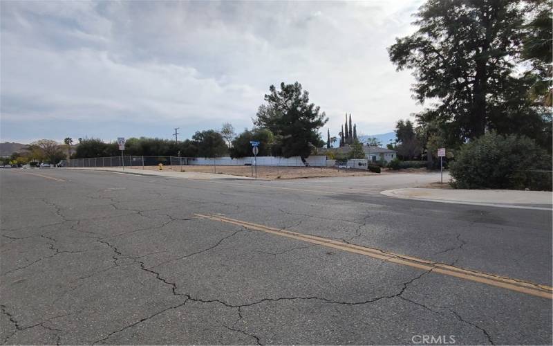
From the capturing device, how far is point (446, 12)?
22.6 metres

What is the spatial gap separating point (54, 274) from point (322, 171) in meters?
37.7

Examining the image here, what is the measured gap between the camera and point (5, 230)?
695 cm

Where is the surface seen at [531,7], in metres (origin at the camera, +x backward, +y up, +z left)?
(-20.39, 10.45, -16.19)

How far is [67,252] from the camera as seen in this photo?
17.4 ft

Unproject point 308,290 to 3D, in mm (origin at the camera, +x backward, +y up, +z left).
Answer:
(-3723, -1364, -372)

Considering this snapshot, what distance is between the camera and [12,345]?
279 cm

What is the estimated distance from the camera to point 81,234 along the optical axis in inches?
252

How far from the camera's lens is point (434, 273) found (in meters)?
4.25

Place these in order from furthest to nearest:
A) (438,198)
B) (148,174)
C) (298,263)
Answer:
(148,174)
(438,198)
(298,263)

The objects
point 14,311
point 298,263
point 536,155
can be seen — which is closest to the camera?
point 14,311

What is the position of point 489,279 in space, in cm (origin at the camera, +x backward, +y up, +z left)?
(-405, -134, -269)

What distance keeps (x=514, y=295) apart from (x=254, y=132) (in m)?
65.4

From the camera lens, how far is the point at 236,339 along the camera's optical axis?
9.23ft

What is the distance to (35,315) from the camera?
129 inches

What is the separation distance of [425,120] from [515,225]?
829 inches

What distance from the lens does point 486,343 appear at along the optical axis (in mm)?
2725

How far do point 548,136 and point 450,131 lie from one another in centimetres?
585

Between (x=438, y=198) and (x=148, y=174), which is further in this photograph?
(x=148, y=174)

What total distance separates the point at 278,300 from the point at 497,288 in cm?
257

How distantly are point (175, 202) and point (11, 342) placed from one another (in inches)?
305

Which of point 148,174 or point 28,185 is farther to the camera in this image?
point 148,174

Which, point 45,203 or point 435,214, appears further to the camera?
point 45,203
